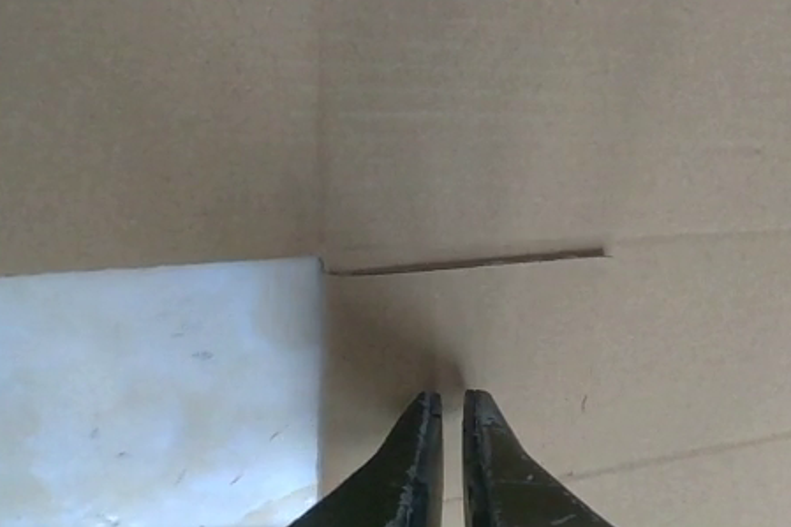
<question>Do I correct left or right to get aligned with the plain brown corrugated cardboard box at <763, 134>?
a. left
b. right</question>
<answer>b</answer>
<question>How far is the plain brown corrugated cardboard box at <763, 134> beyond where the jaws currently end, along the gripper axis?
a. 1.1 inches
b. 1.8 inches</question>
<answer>b</answer>
